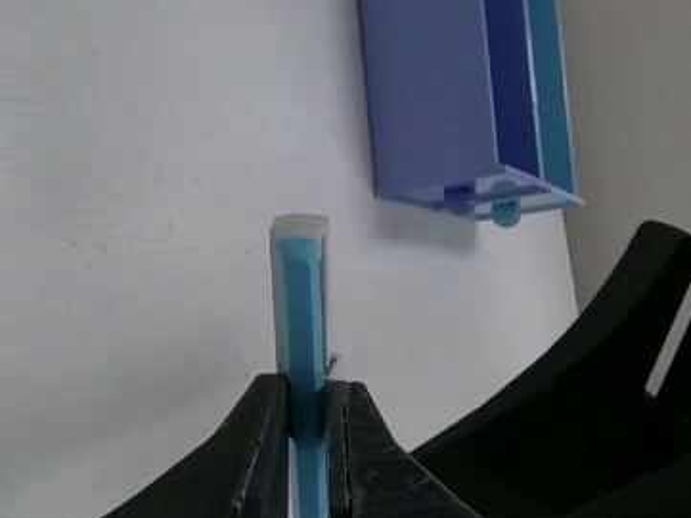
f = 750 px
depth from camera for the knife at <301, 301>
(Unit: inches) -> 5.4 in.
Camera-to-surface at <60, 132> range? (Unit: inches) -> 9.4 in.
With the trays at <462, 33> as zero, what's the depth of the surface at <571, 283>? (Unit: inches) -> 13.3 in.
Find the depth of the surface at <142, 60>. (Unit: inches) -> 10.9 in.
